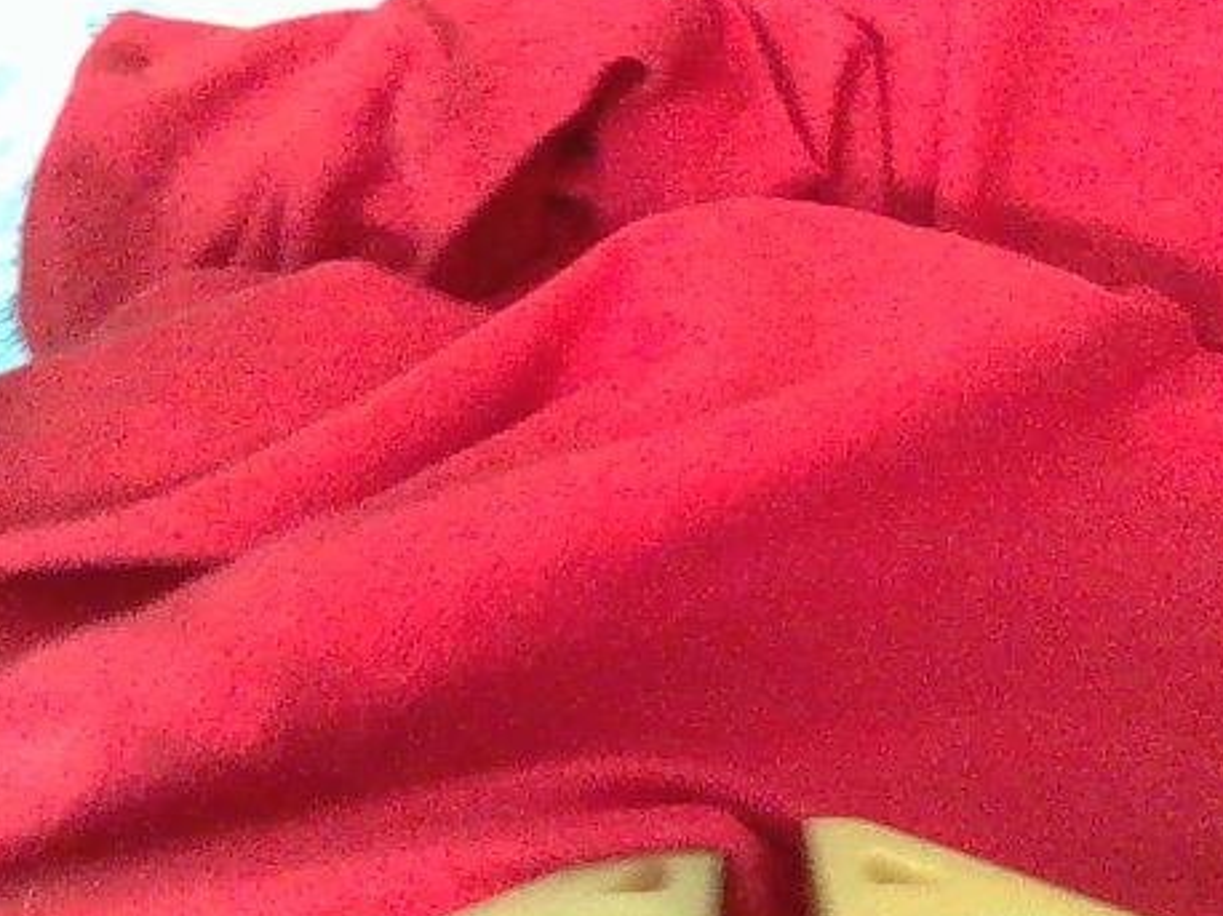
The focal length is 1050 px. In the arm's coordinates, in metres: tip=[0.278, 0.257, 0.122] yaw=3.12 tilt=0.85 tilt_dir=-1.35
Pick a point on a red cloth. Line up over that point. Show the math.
Red cloth: pixel (975, 380)
Going straight down, the gripper lands at: (768, 869)
Gap right in the picture: about 0.022 m
Gap up in the picture: about 0.062 m
Picture right, in the arm's axes = (cos(yaw), sin(yaw)) = (cos(3.12), sin(3.12)) = (-1.000, 0.022)
Picture up, in the arm's axes = (-sin(yaw), cos(yaw)) = (-0.022, -1.000)
Move = gap right * picture right + gap up * picture up = 0.022 * (-1.000, 0.022) + 0.062 * (-0.022, -1.000) = (-0.023, -0.062) m
Goal = tip + move = (0.278, 0.257) + (-0.023, -0.062) = (0.255, 0.195) m
Length of the move = sqrt((-0.023)^2 + (-0.062)^2) = 0.066 m
Lined up before the move (within 0.02 m)? 0.066 >= 0.02, so no
